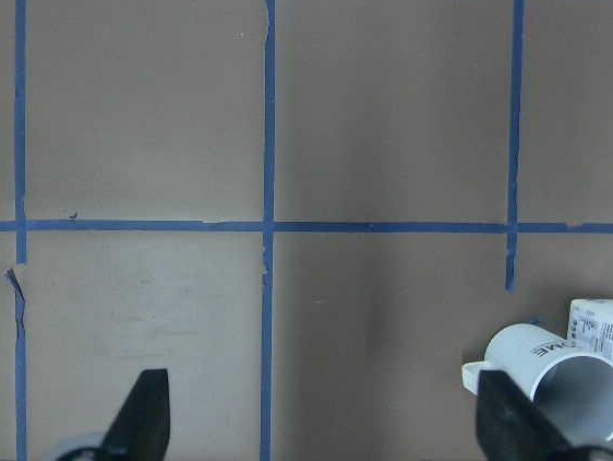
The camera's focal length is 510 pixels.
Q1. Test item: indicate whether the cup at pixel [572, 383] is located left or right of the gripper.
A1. Right, I think.

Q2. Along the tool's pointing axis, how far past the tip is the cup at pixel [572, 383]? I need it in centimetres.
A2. Roughly 29.3 centimetres ahead of the tips.

